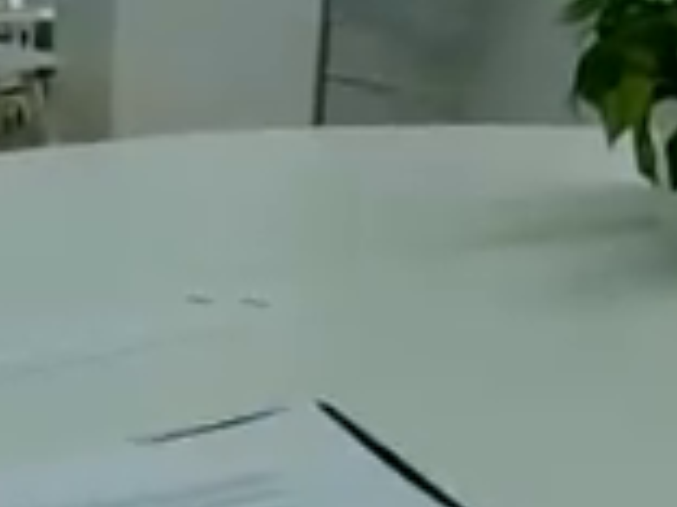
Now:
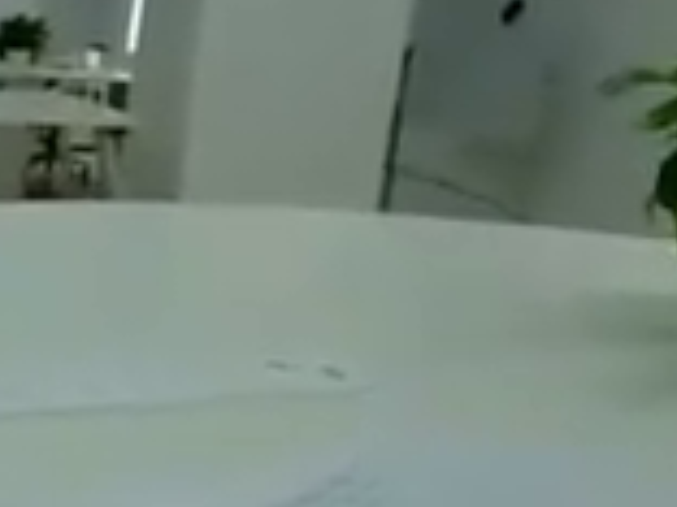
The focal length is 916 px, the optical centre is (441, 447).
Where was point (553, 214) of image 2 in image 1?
[485, 110]
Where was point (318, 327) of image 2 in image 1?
[243, 256]
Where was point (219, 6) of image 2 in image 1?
out of view
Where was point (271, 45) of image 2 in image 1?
out of view
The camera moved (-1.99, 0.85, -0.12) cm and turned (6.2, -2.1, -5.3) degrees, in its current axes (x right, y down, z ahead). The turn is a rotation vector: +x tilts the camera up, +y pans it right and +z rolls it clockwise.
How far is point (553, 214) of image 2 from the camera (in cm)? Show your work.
In image 1: (485, 110)
Lens distortion: too large to triangulate
Depth ≈ 319.5 cm
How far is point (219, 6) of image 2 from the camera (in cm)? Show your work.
In image 1: out of view, so can't triangulate
Depth ≈ 244.8 cm
